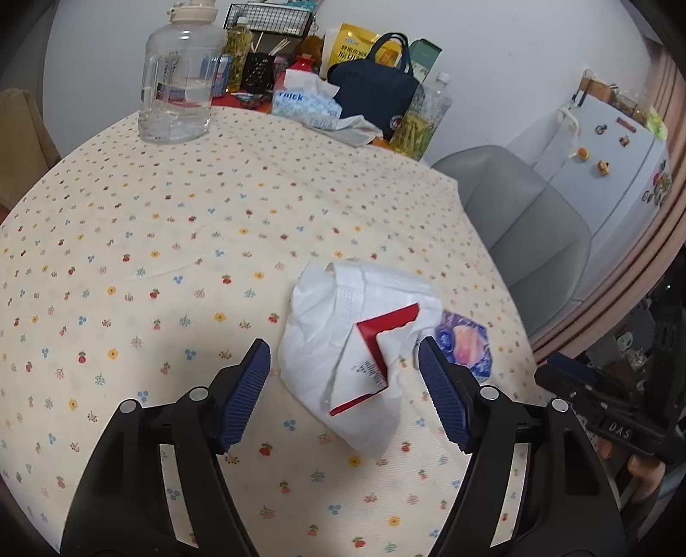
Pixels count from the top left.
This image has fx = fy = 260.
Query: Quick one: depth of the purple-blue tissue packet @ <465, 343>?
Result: 0.200 metres
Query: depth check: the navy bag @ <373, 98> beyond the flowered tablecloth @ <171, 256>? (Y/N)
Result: Y
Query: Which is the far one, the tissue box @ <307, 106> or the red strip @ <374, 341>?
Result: the tissue box
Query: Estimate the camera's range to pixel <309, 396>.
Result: 0.139 metres
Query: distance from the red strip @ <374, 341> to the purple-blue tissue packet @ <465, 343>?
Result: 0.096 metres
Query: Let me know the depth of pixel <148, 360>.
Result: 0.121 metres
